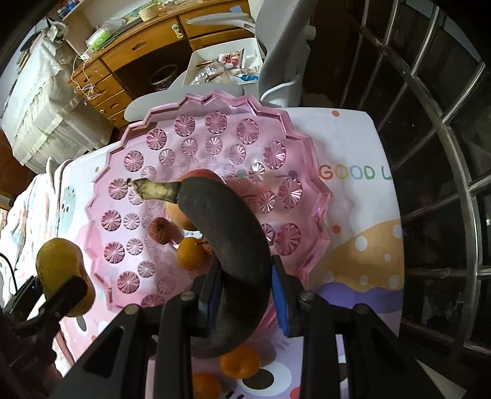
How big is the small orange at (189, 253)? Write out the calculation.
Actual size ≈ 3.0 cm
Endpoints: (177, 248), (204, 259)
Size in pixels = √((204 - 177)² + (259 - 248)²) = 29 px
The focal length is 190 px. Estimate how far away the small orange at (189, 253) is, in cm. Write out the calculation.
Distance from the camera = focal length · actual size / size in pixels = 190 · 3.0 / 29 = 19.7 cm
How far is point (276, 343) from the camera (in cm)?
17.4
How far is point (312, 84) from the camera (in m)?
0.568
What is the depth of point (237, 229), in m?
0.100
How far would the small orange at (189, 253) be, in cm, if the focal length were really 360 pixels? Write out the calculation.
Distance from the camera = focal length · actual size / size in pixels = 360 · 3.0 / 29 = 37.2 cm
